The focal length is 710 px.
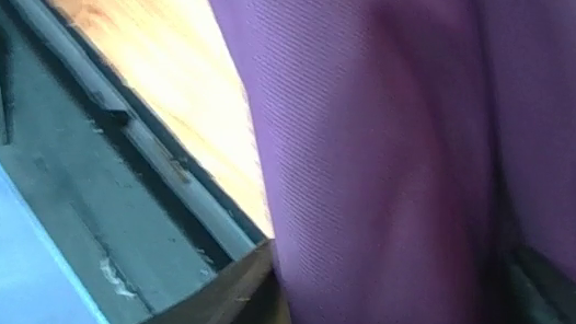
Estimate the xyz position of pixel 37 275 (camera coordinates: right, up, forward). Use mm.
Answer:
(-159, -74, 490)

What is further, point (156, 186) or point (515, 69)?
point (156, 186)

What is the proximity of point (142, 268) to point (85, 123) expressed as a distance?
0.229 feet

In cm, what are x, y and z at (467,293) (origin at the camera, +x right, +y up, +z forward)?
(3.3, -2.4, 12.6)

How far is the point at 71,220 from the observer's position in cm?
38.3

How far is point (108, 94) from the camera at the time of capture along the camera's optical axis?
347mm

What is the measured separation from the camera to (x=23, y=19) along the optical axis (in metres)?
0.379

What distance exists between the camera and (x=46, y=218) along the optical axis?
416 millimetres

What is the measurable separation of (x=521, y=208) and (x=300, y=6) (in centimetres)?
5.9

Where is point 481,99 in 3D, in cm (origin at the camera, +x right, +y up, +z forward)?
(3.8, 1.2, 13.4)

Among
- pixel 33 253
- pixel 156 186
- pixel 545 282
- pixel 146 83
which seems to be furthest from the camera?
pixel 33 253

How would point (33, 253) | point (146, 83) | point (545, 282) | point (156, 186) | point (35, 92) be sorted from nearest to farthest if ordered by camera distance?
point (545, 282) → point (146, 83) → point (156, 186) → point (35, 92) → point (33, 253)

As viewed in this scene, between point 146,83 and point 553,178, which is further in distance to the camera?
point 146,83

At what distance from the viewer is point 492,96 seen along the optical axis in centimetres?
13.6

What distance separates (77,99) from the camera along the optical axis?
1.113 feet

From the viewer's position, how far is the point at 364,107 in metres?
0.123

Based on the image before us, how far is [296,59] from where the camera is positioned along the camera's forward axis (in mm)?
126

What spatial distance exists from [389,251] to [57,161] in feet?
0.944

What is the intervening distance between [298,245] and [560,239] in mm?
51

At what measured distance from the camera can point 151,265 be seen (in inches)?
12.53

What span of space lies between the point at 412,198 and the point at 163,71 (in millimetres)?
154

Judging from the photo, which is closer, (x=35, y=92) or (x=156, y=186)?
(x=156, y=186)

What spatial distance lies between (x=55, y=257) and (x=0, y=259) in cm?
15.0
